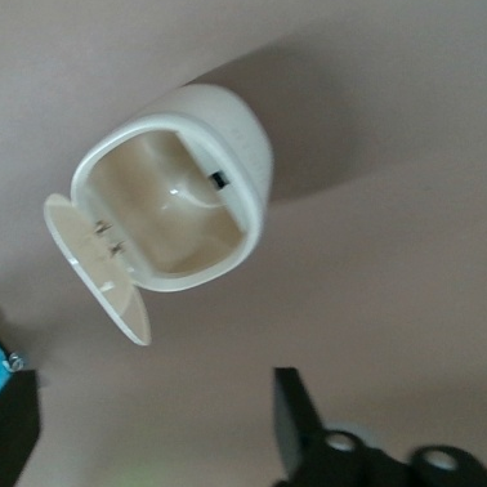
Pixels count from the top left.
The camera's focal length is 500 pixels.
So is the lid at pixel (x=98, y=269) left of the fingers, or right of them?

left

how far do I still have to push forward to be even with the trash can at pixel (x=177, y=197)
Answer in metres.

roughly 0.301 metres

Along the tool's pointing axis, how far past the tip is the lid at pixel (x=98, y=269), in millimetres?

roughly 212 millimetres

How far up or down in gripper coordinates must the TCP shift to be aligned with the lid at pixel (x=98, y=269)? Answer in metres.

down by 0.026 metres

